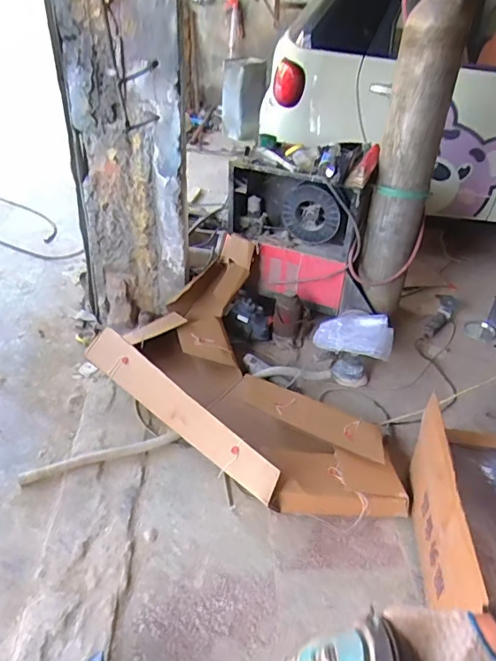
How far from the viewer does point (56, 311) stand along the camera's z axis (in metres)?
2.385

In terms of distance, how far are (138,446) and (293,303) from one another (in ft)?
2.873

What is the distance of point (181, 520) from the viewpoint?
5.093 feet

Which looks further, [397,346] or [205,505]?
[397,346]

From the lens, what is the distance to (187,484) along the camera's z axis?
1.645m

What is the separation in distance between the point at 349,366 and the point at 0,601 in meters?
1.388

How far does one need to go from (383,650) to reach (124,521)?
1.319 metres

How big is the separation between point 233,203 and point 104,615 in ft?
5.490

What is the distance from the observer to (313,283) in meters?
2.217

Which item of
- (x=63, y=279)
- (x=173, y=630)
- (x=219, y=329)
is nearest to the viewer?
(x=173, y=630)

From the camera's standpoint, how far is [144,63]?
1790 mm

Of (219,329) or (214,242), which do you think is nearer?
(219,329)

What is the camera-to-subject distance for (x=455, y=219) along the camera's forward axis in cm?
266.3

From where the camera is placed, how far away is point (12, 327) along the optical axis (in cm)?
228.8

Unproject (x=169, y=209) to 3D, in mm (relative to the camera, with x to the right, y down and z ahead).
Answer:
(-320, -493, 2041)

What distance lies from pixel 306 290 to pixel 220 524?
3.639ft

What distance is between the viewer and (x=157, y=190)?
200.5 centimetres

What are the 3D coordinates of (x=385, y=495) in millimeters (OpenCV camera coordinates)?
(423, 508, 1537)

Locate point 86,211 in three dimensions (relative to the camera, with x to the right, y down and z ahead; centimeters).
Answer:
(-65.5, -48.3, 202.7)

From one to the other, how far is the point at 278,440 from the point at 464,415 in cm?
76.1

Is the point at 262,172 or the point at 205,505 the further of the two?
the point at 262,172

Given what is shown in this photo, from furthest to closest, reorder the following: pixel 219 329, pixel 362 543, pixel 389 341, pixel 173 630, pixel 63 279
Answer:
pixel 63 279 > pixel 219 329 > pixel 389 341 > pixel 362 543 > pixel 173 630

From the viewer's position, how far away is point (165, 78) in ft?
5.984
